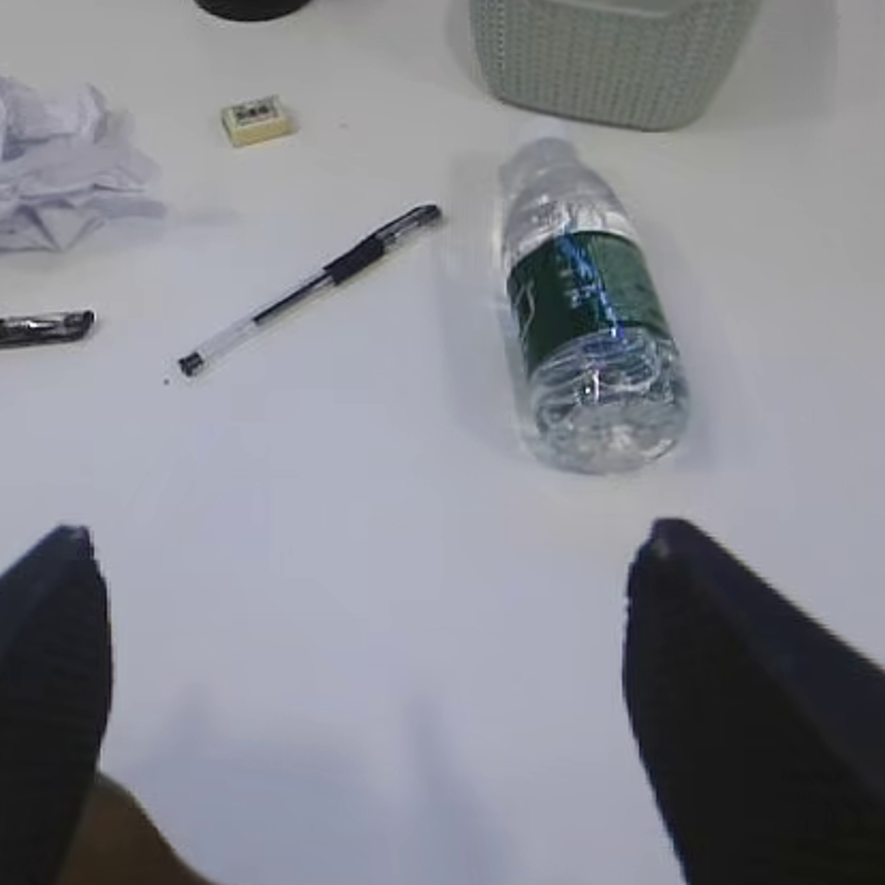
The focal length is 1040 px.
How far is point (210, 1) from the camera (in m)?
0.626
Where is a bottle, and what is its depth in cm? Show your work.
Pixel: (603, 362)
Endpoints: (512, 307), (651, 284)
Size in the image = sqrt((651 - 512)**2 + (307 - 284)**2) = 141 px
Physical size ~ 5.5 cm
Depth = focal length * physical size / size in the image = 1040 * 5.5 / 141 = 40.6 cm
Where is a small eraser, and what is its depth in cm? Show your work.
Pixel: (261, 120)
Endpoints: (227, 128), (287, 113)
Size in the image = sqrt((287 - 227)**2 + (128 - 113)**2) = 62 px
Physical size ~ 3.3 cm
Depth = focal length * physical size / size in the image = 1040 * 3.3 / 62 = 55.4 cm
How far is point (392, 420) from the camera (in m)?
0.435
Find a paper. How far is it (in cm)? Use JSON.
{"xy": [18, 169], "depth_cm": 45.3}
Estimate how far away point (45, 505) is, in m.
0.411
